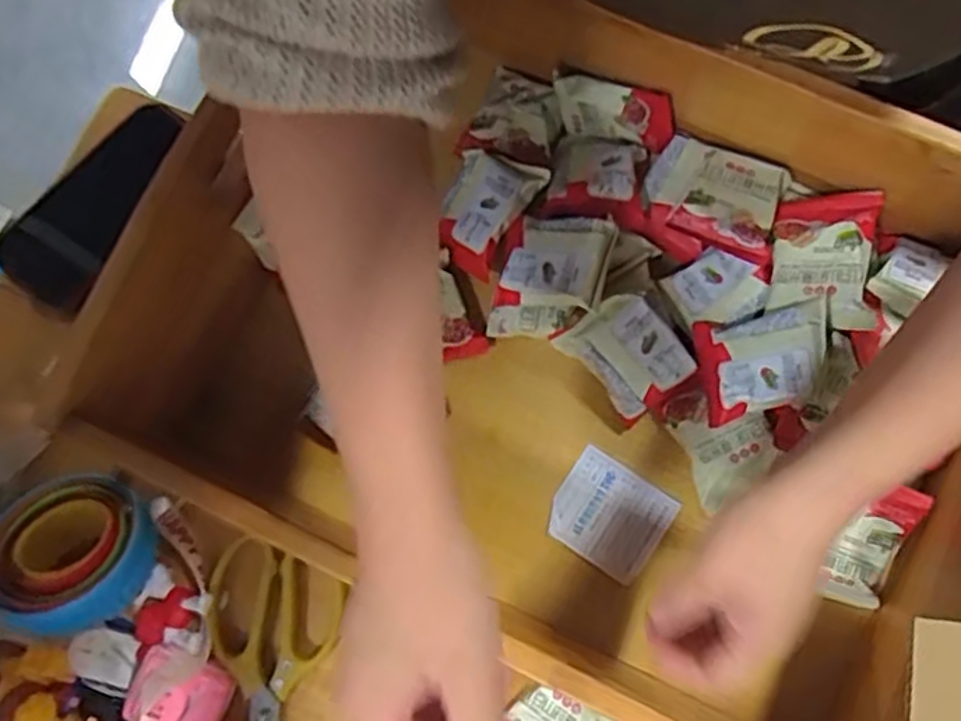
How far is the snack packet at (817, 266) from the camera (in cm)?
53.5
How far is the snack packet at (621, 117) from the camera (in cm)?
56.5
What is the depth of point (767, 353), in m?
0.518
